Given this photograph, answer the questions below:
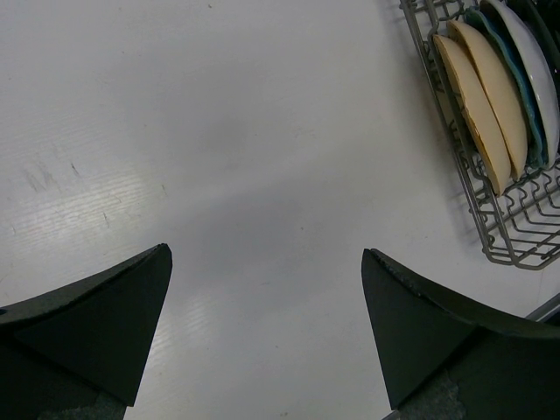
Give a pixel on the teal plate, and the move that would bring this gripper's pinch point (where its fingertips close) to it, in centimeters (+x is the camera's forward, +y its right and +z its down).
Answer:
(528, 103), offset (17.1, 24.3, -12.0)

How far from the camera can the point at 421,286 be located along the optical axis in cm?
9.8

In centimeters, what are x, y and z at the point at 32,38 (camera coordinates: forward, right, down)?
(32.3, -23.4, -16.5)

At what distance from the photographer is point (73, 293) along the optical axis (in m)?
0.091

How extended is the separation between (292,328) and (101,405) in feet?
1.089

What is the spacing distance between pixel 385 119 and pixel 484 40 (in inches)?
5.49

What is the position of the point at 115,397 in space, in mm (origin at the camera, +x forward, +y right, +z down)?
(101, -49, 55)

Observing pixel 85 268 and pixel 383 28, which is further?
pixel 383 28

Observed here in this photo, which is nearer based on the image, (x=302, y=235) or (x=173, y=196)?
(x=173, y=196)

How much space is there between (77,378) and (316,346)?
37.0cm

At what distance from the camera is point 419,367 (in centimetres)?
8.9

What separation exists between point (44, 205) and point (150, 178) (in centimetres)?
10.1

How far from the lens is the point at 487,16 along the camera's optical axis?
0.345 meters

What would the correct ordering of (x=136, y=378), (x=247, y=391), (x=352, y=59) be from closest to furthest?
1. (x=136, y=378)
2. (x=247, y=391)
3. (x=352, y=59)

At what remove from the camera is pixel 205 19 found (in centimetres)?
37.2

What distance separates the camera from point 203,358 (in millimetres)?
375

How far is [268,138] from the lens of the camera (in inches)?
15.60

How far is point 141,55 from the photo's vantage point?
1.157 feet
